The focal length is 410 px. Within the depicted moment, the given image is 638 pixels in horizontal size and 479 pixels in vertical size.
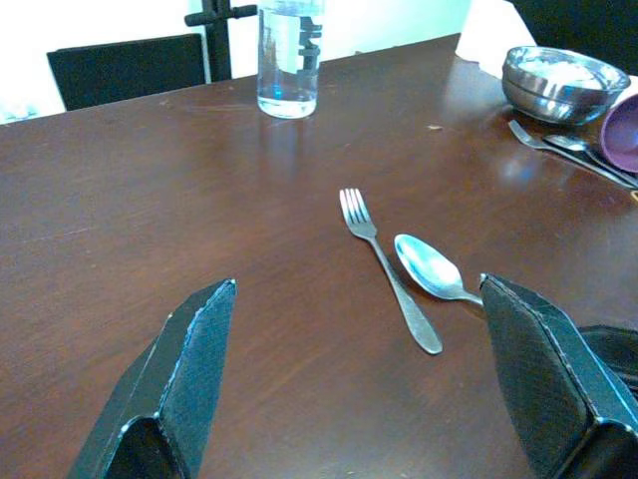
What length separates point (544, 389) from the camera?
0.076 metres

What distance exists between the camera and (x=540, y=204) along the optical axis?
0.417 metres

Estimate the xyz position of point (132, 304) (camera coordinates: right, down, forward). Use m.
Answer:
(-0.130, 0.046, 0.274)

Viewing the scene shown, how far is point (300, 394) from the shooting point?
23.9cm

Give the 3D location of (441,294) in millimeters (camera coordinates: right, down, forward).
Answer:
(91, 43, 300)

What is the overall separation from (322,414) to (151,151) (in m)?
0.321

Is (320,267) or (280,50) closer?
(320,267)

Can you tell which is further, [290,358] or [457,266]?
[457,266]

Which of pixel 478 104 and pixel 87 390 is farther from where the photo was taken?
pixel 478 104

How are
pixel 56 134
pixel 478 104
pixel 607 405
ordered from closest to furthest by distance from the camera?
pixel 607 405
pixel 56 134
pixel 478 104

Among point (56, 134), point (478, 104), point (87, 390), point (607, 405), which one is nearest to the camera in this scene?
point (607, 405)

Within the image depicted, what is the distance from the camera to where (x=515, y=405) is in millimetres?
86

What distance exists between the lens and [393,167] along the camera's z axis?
1.436ft

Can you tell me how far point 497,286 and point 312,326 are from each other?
7.40 inches

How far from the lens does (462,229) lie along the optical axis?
372 mm

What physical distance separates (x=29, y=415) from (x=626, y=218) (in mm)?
535

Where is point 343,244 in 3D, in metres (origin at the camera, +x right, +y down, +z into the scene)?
(0.019, 0.006, 0.339)

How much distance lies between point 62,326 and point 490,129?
0.527 metres

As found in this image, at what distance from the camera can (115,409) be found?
0.221 feet

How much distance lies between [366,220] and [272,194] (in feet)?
0.303

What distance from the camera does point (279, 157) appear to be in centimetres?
43.1

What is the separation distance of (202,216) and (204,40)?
98.6 centimetres

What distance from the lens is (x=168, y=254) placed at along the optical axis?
0.311 m
